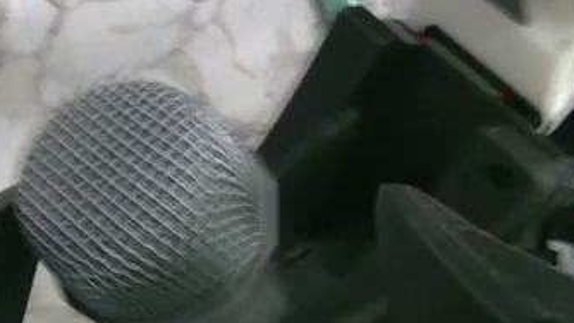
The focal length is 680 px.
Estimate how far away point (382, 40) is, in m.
0.201
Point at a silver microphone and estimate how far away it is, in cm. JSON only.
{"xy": [145, 207], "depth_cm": 11.2}
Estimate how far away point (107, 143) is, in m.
0.117
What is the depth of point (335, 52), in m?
0.211
